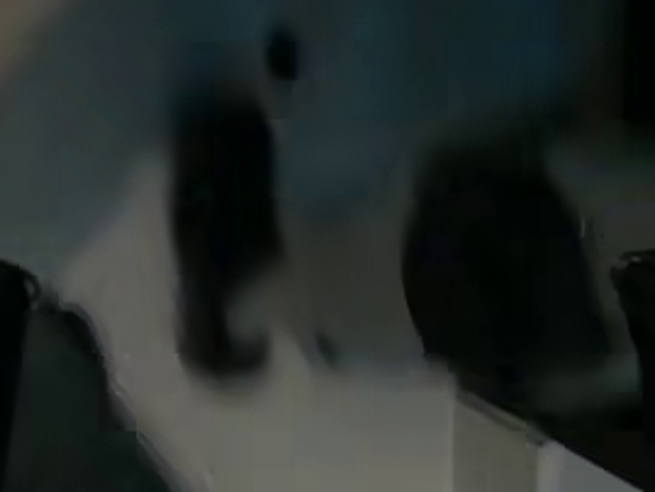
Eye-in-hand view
**How far back from the lens is the spot at (13,88), in mm? Digits only.**
554

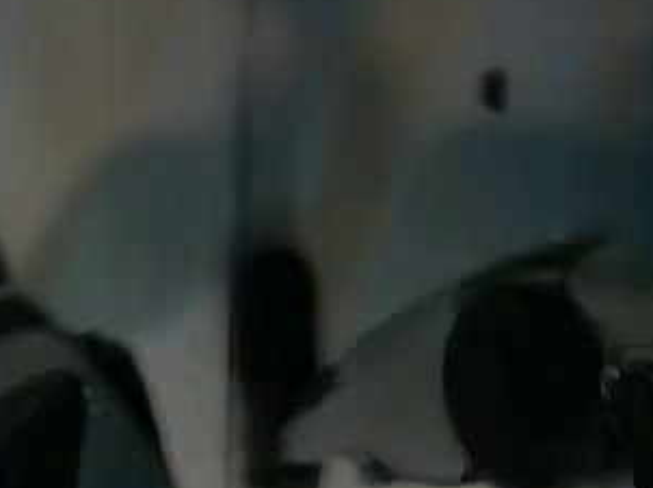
**How far back from the lens is the spot at (16,400), in mm? Digits only.**
97

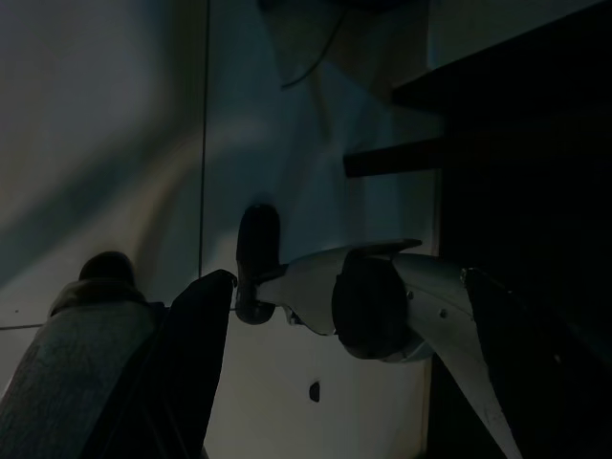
**How far back from the lens is the spot at (417,305), in mm? Digits only.**
285

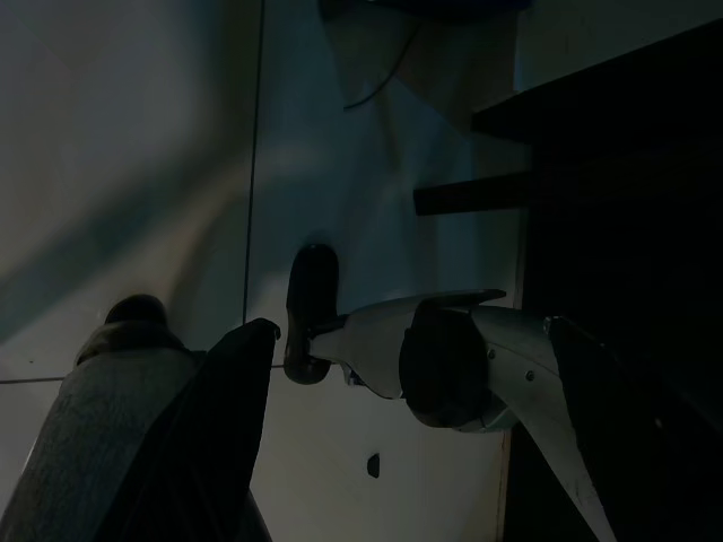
**How far back from the lens is the spot at (383,139), in mm? Digits only.**
663

